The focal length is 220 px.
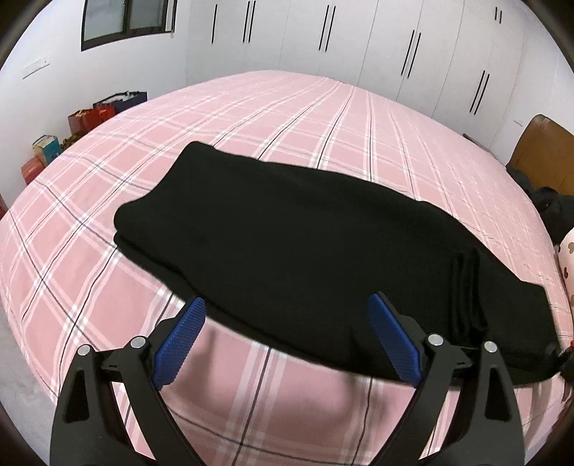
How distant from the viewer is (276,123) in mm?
429

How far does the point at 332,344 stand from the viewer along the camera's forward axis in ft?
0.487

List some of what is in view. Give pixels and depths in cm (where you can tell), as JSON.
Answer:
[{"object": "black pants", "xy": [287, 247], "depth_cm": 20.6}, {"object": "pink plaid bed", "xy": [294, 118], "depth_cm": 46.8}, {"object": "brown headboard", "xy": [541, 157]}]

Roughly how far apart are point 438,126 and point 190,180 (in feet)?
4.080

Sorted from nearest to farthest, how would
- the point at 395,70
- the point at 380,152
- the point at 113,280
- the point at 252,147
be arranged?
the point at 113,280, the point at 252,147, the point at 380,152, the point at 395,70

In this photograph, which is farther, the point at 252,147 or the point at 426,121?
the point at 426,121

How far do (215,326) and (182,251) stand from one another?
73 mm

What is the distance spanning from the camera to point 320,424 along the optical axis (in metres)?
0.113

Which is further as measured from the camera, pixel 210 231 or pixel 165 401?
pixel 210 231

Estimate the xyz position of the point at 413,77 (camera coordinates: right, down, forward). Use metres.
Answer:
(1.178, -1.493, 1.461)

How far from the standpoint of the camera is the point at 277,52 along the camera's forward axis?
166.4 cm

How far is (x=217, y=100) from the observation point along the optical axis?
0.512 meters

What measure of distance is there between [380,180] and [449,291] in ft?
0.692

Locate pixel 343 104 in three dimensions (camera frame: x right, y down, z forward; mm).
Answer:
(192, -461, 667)

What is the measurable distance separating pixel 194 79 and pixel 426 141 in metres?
2.673

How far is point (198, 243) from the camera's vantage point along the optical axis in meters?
0.191

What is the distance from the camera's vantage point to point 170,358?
0.228 ft

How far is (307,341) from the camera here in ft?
0.488
